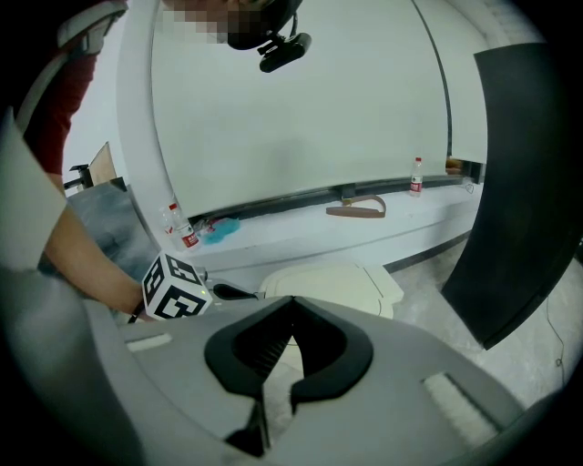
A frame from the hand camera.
* **depth at pixel x=226, y=218 (cm):** 71
* **viewer distance to pixel x=214, y=147 (cm):** 50
* **pixel x=267, y=129 distance to camera (cm):** 50
